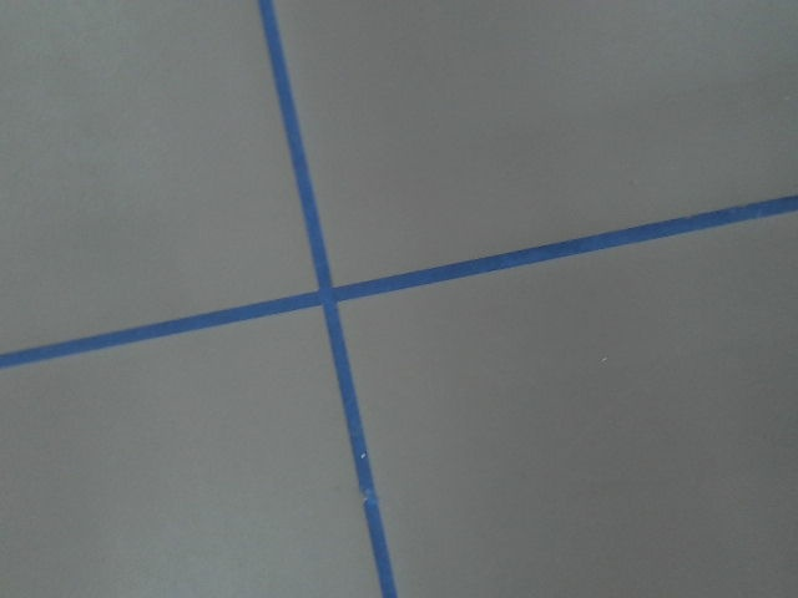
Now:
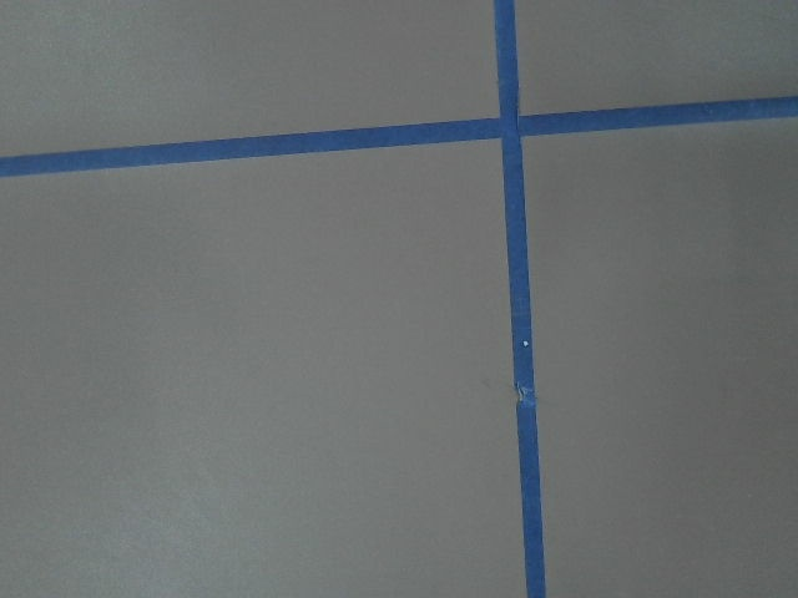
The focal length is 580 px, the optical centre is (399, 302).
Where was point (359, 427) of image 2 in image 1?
[248, 535]
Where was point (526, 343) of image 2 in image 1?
[363, 456]
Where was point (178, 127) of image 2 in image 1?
[92, 326]
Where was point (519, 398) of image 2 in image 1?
[364, 498]
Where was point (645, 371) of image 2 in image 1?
[457, 467]
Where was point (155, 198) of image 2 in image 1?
[81, 379]
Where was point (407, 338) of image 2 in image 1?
[274, 462]
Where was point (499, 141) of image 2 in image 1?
[321, 307]
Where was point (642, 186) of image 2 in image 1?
[431, 327]
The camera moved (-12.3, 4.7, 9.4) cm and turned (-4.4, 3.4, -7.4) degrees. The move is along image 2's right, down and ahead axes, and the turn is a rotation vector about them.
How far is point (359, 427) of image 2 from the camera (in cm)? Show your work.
Match in image 1: (248, 535)
Lens distortion: small
With the camera's turn undone = (248, 535) rotated by (4.4, -3.4, 7.4) degrees = (189, 465)
Shift in x = 189 - 359 = -170 px
Pixels from centre = 189 - 399 = -210 px
Depth = (focal length · move right - pixels from centre · move ahead) / shift = (580 · (-12.3) - (-210) · 9.4) / (-170) = (-7134 - (-1974)) / (-170) = -5160 / (-170) = 30.4 cm
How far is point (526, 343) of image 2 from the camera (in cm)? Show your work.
Match in image 1: (363, 456)
Lens distortion: small
With the camera's turn undone = (363, 456) rotated by (4.4, -3.4, 7.4) degrees = (313, 402)
Shift in x = 313 - 526 = -213 px
Pixels from centre = 313 - 399 = -86 px
Depth = (focal length · move right - pixels from centre · move ahead) / shift = (580 · (-12.3) - (-86) · 9.4) / (-213) = (-7134 - (-808.4)) / (-213) = -6325.6 / (-213) = 29.7 cm
